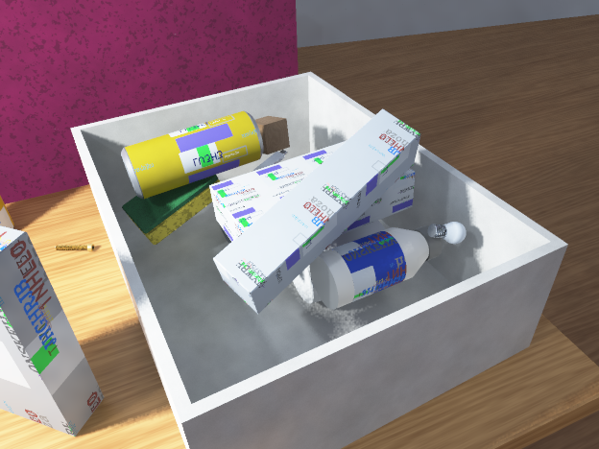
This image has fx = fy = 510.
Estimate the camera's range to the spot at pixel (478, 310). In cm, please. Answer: 37.1cm
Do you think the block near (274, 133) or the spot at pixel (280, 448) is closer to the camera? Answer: the spot at pixel (280, 448)
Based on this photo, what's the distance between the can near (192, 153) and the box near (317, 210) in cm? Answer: 17.0cm
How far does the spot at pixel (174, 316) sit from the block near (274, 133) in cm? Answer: 23.5cm
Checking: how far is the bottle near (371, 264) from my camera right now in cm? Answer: 41.1cm
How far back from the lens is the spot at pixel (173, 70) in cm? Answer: 83.6cm
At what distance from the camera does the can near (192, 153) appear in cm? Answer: 49.4cm
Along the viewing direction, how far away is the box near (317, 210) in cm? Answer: 38.5cm
